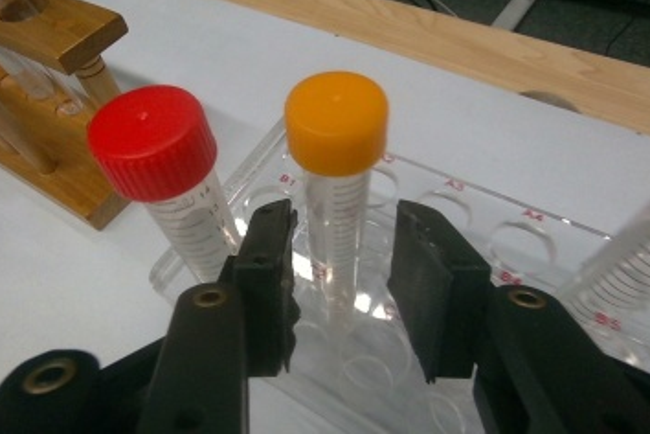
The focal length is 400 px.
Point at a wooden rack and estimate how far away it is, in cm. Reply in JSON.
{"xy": [17, 48], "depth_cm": 17.1}
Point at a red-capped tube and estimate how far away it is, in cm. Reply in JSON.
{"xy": [156, 166], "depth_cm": 6.7}
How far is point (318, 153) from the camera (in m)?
0.077
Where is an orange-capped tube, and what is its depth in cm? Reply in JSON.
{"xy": [336, 166], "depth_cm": 7.9}
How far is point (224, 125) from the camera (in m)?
0.252
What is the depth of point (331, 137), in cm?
7.5
